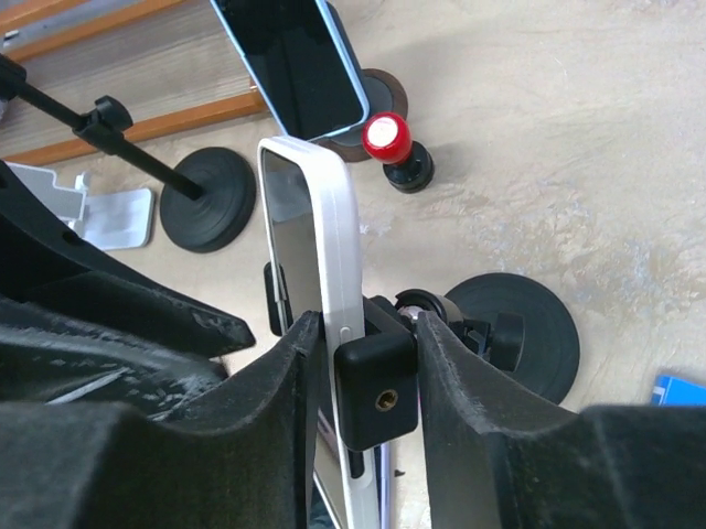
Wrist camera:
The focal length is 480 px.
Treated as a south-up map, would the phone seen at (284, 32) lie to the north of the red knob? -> No.
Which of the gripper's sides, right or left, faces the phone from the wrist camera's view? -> Left.
